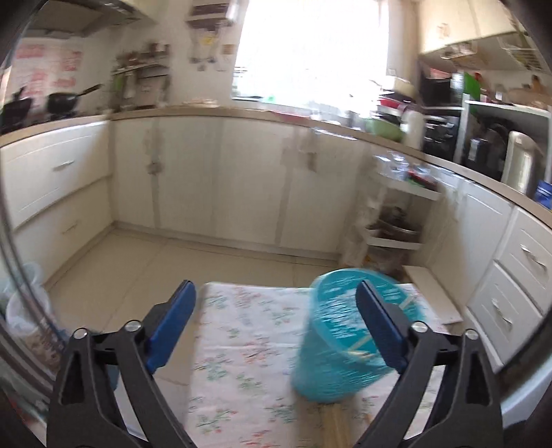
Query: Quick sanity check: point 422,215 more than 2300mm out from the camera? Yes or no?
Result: no
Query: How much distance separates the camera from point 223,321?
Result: about 31.0cm
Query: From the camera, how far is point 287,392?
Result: about 21.8cm
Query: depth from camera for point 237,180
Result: about 104.5cm
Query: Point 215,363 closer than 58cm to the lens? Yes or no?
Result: yes
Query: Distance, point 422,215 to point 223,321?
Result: about 109.8cm
